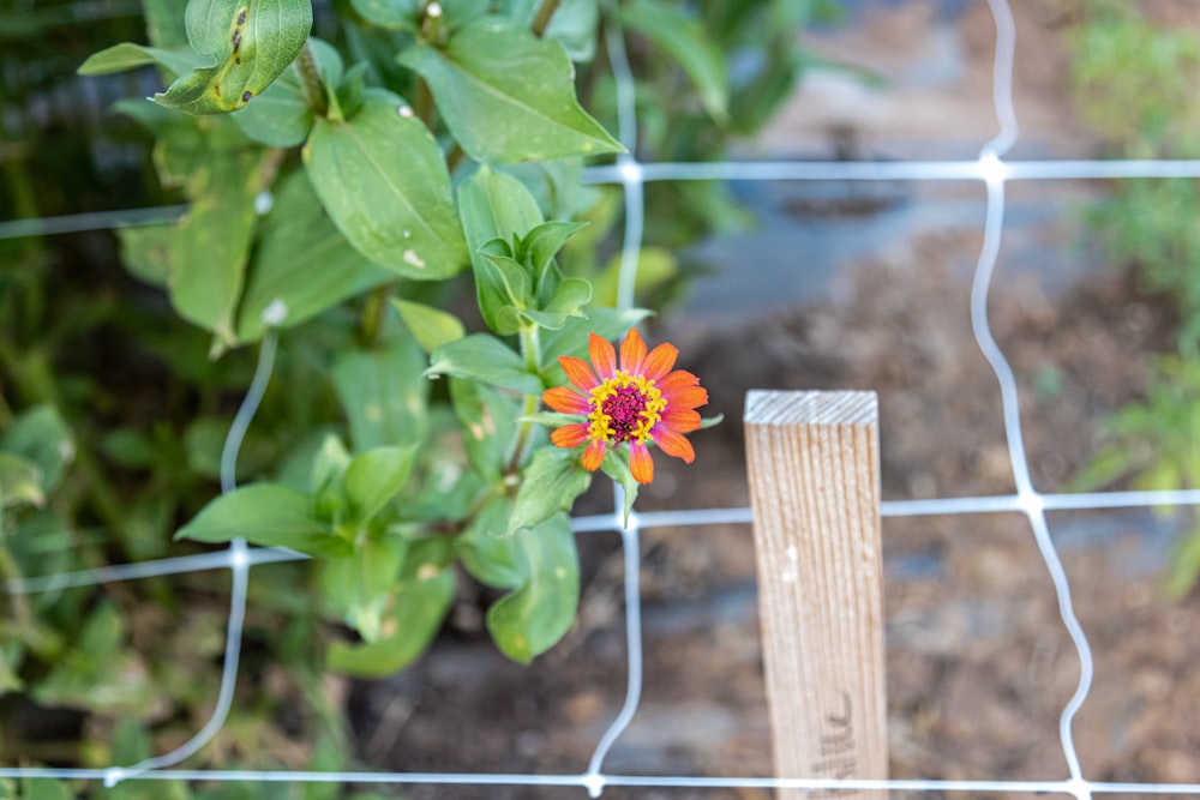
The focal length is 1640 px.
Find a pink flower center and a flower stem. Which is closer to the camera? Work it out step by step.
Pink flower center: pixel (624, 409), depth ≈ 49.5 cm
Flower stem: pixel (529, 400), depth ≈ 55.9 cm
Depths: 49.5 < 55.9
Answer: pink flower center
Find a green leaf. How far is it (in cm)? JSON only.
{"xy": [508, 95], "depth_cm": 59.7}
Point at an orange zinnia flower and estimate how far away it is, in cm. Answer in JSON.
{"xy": [628, 403], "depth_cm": 49.5}
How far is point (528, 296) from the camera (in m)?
0.533
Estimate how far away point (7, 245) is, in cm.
87.2
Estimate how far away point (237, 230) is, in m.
0.680
